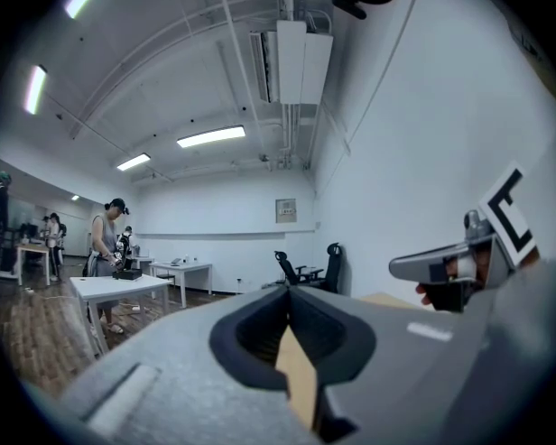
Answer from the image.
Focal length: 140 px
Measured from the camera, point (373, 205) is 3.0 ft away.
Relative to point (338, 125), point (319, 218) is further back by 4.0 ft.
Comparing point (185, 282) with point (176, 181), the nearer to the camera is point (185, 282).
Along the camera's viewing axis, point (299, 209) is 9.3 ft out.
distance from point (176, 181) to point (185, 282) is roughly 8.8 ft
